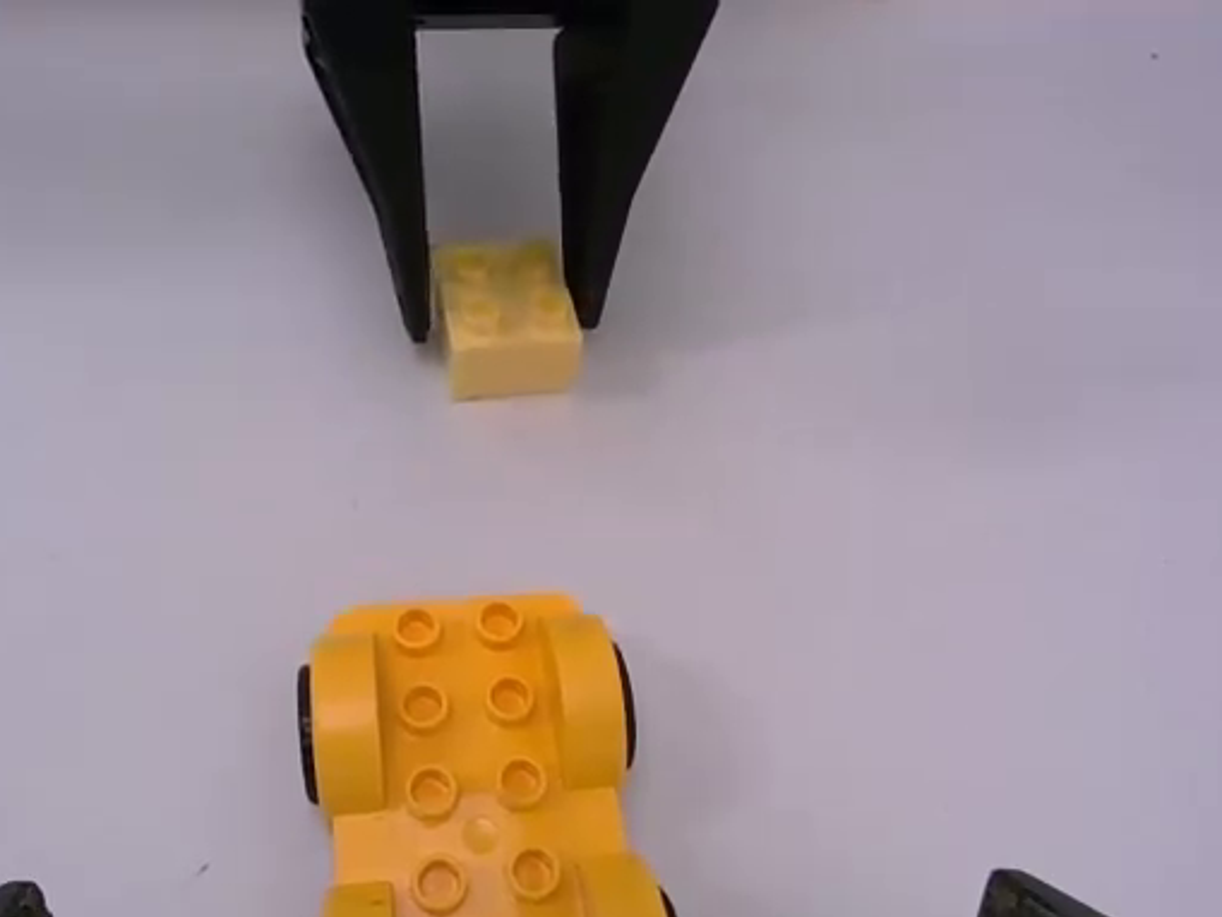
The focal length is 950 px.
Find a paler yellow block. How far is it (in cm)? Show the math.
Position in the image: (502, 301)
Edge pixels: (503, 244), (516, 395)
Size in pixels = √((516 − 503)² + (395 − 244)²) = 152 px
True size ≈ 3.9 cm
Distance = focal length × true size / size in pixels = 950 × 3.9 / 152 = 24.4 cm
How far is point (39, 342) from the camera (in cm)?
23.8
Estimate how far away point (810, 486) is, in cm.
23.1
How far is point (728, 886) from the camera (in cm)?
18.2
